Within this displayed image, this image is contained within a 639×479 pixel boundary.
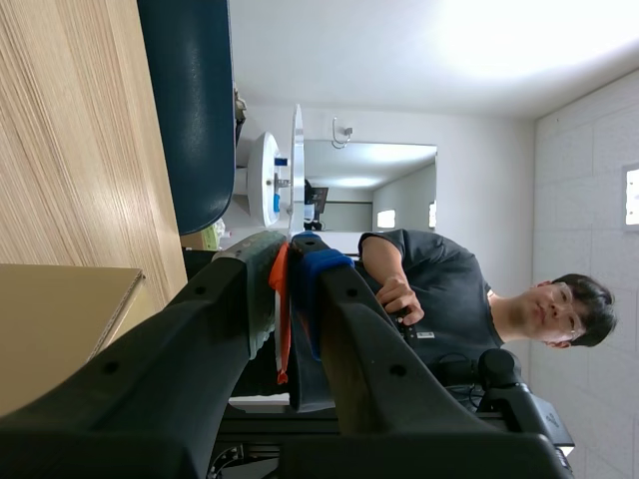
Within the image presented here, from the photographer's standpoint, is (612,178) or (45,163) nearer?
(45,163)

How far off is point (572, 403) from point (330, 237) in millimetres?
1767

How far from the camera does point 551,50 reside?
175.0 centimetres

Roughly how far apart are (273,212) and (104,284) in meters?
2.312

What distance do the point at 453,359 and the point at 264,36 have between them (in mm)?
1575

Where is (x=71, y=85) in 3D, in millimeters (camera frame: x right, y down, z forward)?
(-184, -110, 279)

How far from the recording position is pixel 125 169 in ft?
1.218

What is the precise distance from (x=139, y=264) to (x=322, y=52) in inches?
68.95

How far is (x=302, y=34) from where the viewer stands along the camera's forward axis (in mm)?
1749

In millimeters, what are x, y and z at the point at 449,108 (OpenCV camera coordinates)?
(790, -819, 2480)

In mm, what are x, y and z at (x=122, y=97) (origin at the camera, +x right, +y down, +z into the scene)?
(-189, -129, 358)

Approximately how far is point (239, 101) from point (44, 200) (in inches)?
81.36

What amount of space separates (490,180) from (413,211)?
56.4 centimetres

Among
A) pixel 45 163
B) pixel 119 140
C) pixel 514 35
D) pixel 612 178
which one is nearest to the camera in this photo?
pixel 45 163

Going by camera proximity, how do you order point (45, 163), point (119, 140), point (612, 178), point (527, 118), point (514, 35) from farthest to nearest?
1. point (527, 118)
2. point (612, 178)
3. point (514, 35)
4. point (119, 140)
5. point (45, 163)

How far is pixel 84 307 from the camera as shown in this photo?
0.495 feet

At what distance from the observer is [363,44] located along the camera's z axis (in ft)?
5.897

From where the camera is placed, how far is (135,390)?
5.9 cm

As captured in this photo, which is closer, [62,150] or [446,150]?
[62,150]

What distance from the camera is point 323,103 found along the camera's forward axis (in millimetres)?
2508

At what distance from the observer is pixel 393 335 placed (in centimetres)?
7.3

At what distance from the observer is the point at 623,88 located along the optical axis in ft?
6.309
